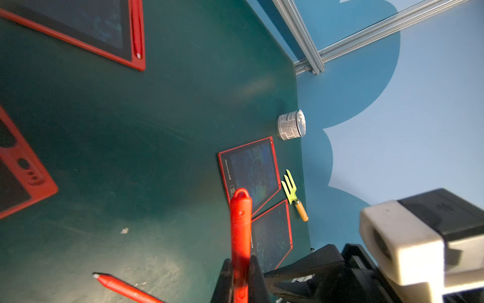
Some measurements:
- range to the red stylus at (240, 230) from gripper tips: 27 millimeters.
